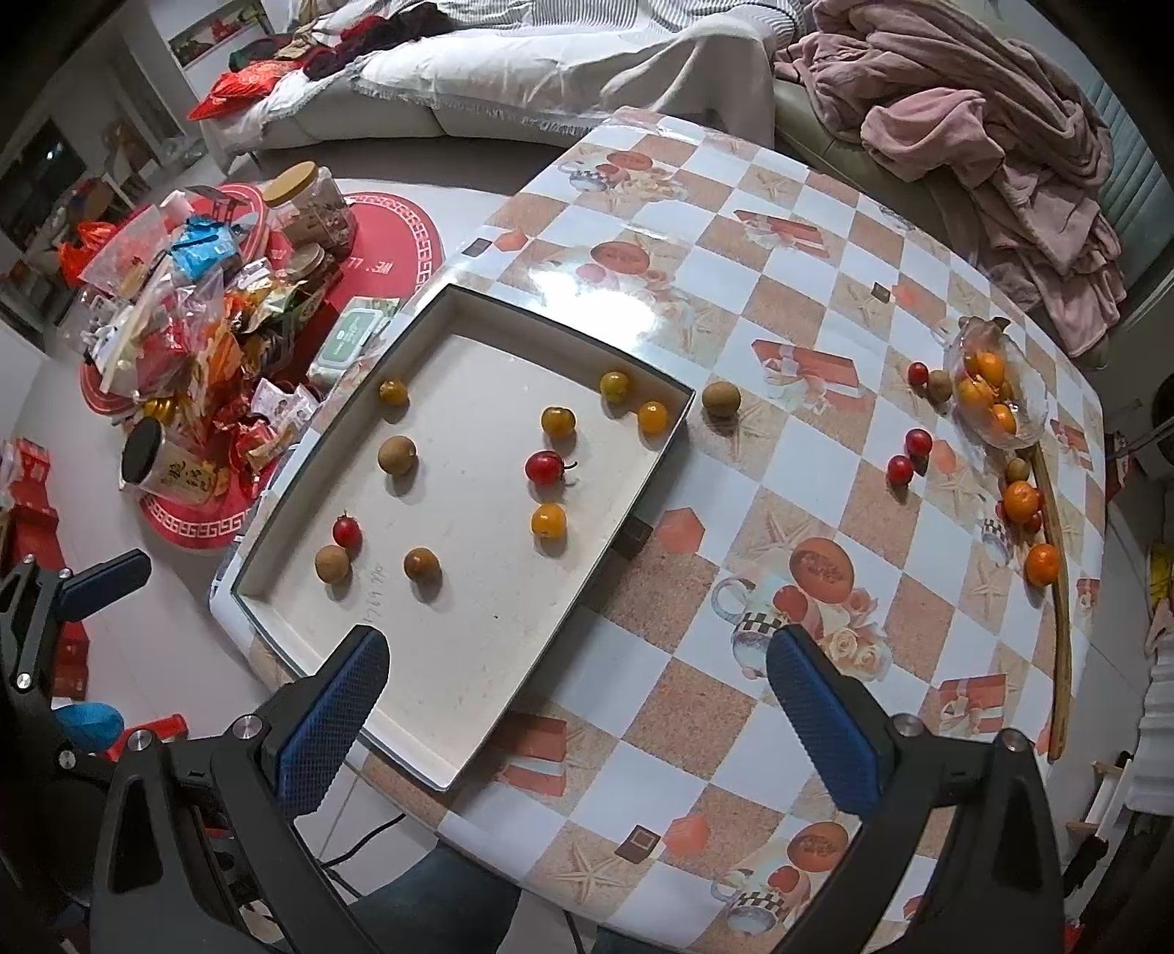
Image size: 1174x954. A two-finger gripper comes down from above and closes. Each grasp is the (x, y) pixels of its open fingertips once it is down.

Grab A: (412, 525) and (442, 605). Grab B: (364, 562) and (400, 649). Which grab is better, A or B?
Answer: A

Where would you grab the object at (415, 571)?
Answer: [[415, 539], [435, 592]]

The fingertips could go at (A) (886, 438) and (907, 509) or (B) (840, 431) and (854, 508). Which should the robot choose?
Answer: A

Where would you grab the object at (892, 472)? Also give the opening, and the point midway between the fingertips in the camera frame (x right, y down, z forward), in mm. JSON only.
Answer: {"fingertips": [[888, 437], [901, 511]], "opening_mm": 60, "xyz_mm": [243, -21, 281]}

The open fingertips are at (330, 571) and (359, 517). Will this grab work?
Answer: No

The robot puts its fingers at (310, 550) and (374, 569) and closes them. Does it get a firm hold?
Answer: Yes

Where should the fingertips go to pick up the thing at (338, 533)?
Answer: [[320, 544], [367, 558]]

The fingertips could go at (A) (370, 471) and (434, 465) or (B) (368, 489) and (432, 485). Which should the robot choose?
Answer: A

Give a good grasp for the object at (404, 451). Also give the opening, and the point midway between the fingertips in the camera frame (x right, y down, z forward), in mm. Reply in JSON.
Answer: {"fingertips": [[380, 487], [424, 432]], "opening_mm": 49, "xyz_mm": [-122, -29, 301]}

